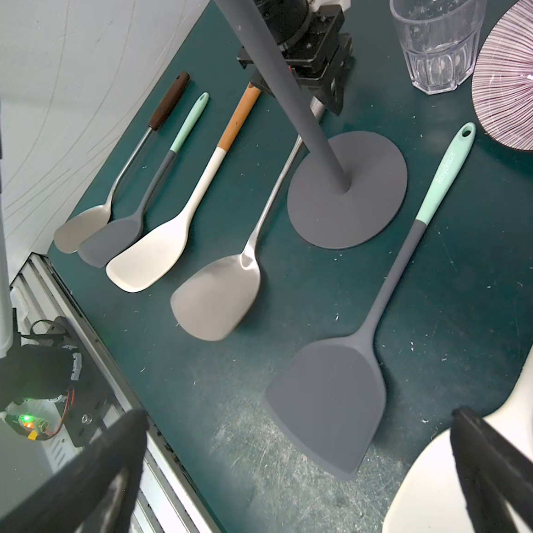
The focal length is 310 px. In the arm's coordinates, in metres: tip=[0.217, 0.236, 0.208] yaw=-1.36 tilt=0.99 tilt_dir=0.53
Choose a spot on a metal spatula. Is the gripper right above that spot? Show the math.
Metal spatula: pixel (212, 300)
Spot straight below the gripper: (399, 419)
Offset right in the image ≈ -0.202 m
Offset up in the image ≈ 0.116 m
Image right, in the arm's axes = (cos(yaw), sin(yaw)) = (cos(-1.36), sin(-1.36)) = (0.209, -0.978)
Image up, in the arm's axes = (-sin(yaw), cos(yaw)) = (0.978, 0.209)
Move = offset right · image right + offset up · image up = -0.202 · (0.209, -0.978) + 0.116 · (0.978, 0.209) = (0.071, 0.222) m
Goal = tip + move = (0.217, 0.236) + (0.071, 0.222) = (0.288, 0.458) m
Length of the move = √(0.071² + 0.222²) = 0.233 m
Lined up (within 0.02 m)? 0.233 ≥ 0.02, so no
